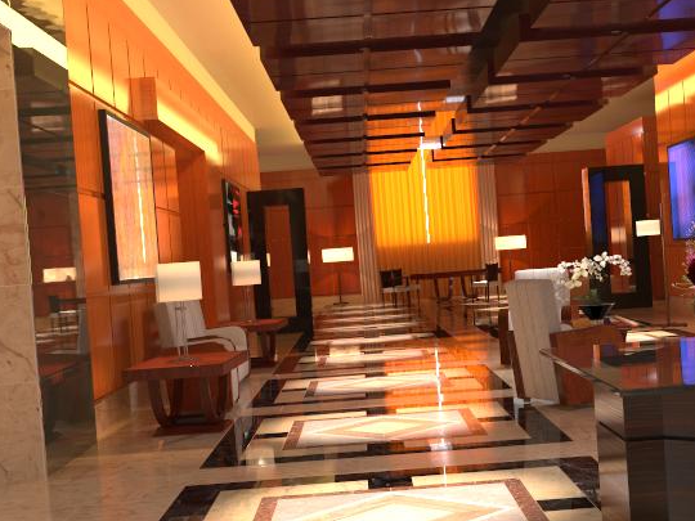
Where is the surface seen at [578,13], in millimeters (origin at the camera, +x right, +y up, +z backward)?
(2095, 2238, -10336)

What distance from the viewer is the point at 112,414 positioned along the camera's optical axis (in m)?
9.35

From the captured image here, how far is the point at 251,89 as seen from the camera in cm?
1938

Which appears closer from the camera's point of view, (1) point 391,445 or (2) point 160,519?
(2) point 160,519

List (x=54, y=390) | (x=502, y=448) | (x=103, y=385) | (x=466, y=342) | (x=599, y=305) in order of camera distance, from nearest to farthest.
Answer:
1. (x=502, y=448)
2. (x=54, y=390)
3. (x=103, y=385)
4. (x=599, y=305)
5. (x=466, y=342)

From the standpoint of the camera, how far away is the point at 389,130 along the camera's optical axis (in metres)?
18.9

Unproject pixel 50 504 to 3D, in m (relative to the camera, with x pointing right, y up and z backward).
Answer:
(-1.60, -1.32, -6.17)

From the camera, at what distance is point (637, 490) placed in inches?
159

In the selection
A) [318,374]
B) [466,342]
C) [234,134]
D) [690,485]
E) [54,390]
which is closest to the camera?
[690,485]

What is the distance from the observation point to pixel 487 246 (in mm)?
31123

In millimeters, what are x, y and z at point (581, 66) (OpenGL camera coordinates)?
(2756, 2289, -13428)

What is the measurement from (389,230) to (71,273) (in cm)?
2348

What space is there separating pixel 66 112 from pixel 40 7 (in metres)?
0.80

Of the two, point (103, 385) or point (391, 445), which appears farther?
point (103, 385)

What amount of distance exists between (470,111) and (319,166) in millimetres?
8169

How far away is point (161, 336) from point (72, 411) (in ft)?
6.29

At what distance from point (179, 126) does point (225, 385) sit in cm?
466

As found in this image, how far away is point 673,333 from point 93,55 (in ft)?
26.3

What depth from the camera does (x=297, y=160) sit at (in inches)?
1235

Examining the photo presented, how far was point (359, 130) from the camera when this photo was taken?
18.6 meters

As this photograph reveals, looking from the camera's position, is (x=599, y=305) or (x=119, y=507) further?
(x=599, y=305)

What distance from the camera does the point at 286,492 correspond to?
19.8 ft

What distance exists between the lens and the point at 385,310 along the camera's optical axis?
25430 millimetres
